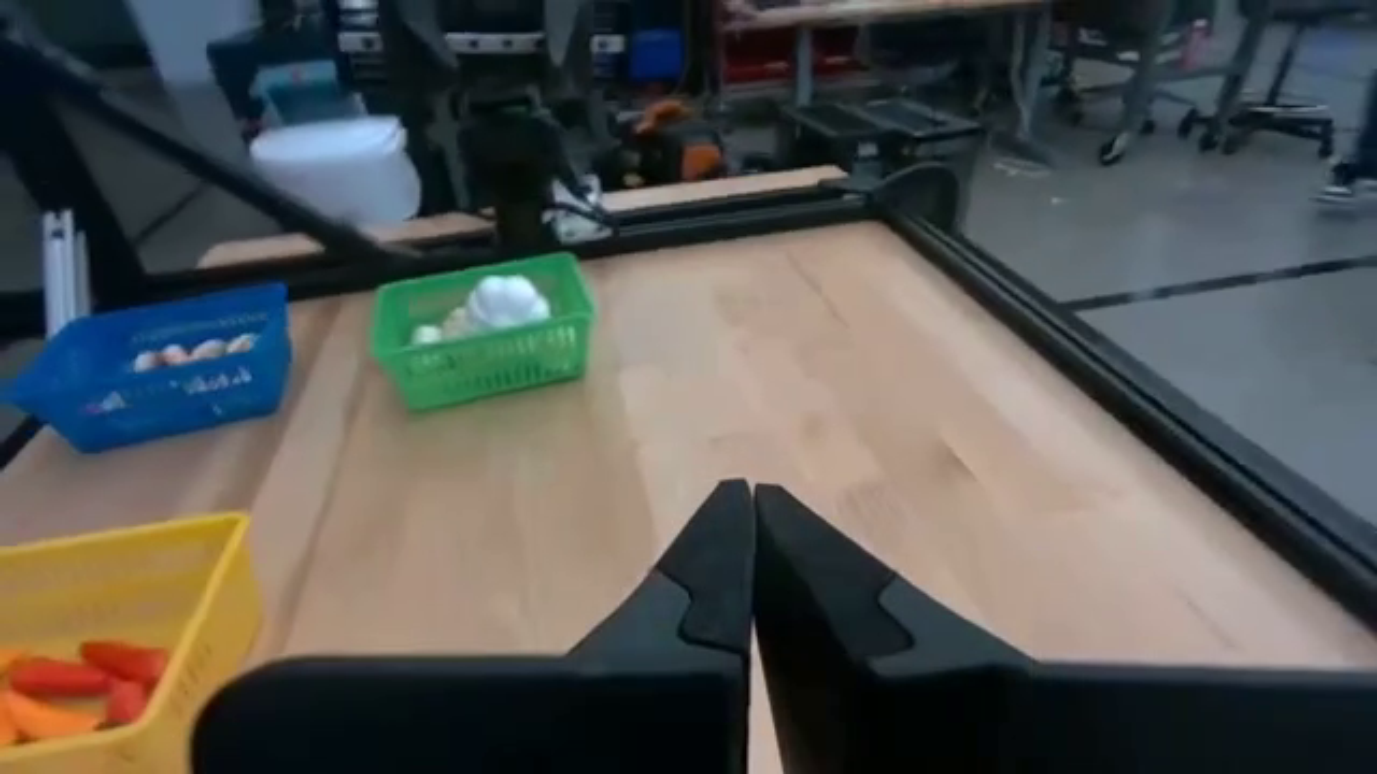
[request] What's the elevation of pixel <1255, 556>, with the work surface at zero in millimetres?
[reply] Its height is 0mm.
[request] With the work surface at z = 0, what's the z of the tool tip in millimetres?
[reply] I'd estimate 204mm.
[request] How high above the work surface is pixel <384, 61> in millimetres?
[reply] Its height is 221mm.
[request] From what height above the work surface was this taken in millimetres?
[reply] It's 282mm up.
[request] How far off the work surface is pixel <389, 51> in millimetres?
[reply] It's 227mm up.
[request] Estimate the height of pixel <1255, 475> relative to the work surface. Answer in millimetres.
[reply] Its height is 17mm.
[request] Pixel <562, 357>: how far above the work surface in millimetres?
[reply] Its height is 23mm.
